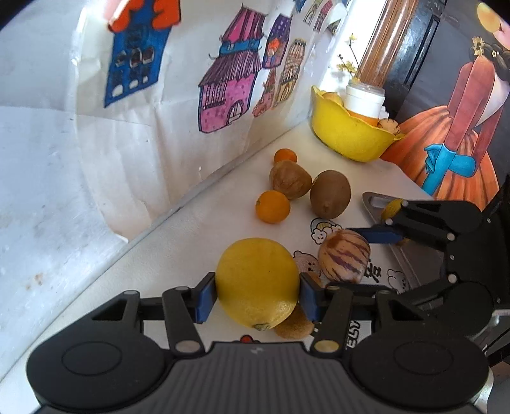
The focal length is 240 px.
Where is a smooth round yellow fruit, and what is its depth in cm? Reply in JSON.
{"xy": [257, 275], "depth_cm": 12.5}
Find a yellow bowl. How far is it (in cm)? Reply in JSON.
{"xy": [346, 134], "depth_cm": 40.5}
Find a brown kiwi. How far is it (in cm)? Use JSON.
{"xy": [330, 193], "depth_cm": 25.2}
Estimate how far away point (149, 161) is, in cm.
13.2
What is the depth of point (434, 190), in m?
0.75
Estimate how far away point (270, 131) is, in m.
0.34
